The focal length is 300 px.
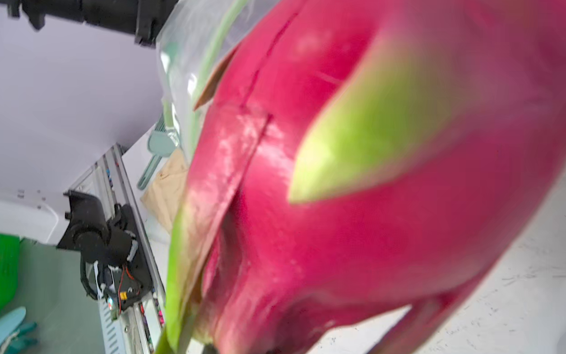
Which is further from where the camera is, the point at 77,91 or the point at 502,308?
the point at 77,91

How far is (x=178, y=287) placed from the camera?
0.08m

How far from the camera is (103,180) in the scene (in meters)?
0.67

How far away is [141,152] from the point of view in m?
0.66

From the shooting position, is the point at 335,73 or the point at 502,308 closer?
the point at 335,73

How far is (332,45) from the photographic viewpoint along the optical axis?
53mm

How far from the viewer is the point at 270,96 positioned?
0.06 metres

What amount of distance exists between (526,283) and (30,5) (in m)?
0.53

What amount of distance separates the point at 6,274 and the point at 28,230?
1.221 ft

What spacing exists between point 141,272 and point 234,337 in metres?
0.49

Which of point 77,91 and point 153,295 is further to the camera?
point 77,91

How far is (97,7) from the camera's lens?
0.28 m

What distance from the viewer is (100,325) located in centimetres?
48.3

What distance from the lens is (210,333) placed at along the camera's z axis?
81mm

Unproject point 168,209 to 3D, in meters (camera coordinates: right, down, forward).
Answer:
(-0.216, 0.056, 0.539)

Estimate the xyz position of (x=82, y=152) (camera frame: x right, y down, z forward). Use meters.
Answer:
(-0.499, -0.057, 0.679)

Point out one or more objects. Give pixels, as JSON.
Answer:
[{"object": "fruit", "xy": [388, 147]}]

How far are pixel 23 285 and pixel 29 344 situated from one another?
6.23 inches
